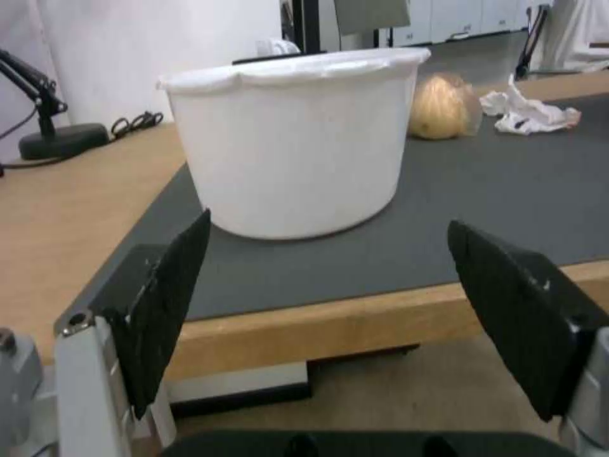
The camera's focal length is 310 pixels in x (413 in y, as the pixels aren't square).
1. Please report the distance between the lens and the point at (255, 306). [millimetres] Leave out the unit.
183
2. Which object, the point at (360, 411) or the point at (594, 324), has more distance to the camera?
point at (360, 411)
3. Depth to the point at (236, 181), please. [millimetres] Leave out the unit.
212
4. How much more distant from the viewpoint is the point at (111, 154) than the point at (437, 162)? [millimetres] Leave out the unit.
184
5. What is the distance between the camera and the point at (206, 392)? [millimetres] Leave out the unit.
1016
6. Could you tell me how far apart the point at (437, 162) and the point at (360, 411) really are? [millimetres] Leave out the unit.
856
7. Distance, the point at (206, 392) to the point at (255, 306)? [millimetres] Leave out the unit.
957
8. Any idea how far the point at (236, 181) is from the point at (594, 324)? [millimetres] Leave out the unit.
186
